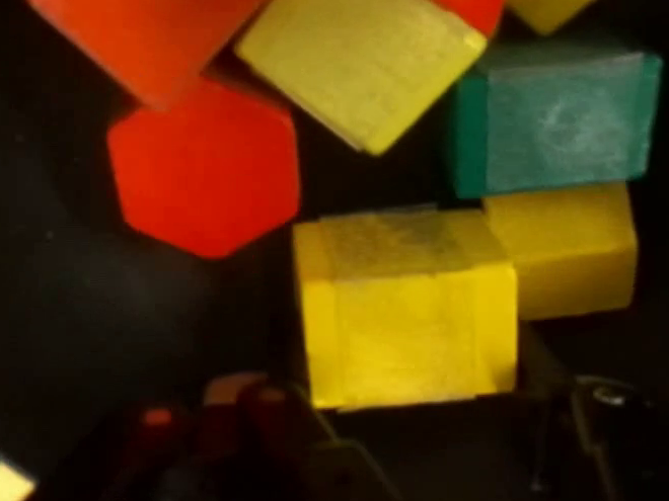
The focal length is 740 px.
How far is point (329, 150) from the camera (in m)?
0.165
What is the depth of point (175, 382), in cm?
16.0
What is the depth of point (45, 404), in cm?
14.0
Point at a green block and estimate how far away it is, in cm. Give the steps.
Location: (567, 123)
Edges: (447, 126), (657, 103)
Apparent size = √((657 − 447)² + (126 − 103)²) = 211 px
Actual size ≈ 3.8 cm
Distance from the camera = focal length × actual size ÷ apparent size = 740 × 3.8 ÷ 211 = 13.3 cm
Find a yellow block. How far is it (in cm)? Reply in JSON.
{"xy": [410, 336], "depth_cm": 14.0}
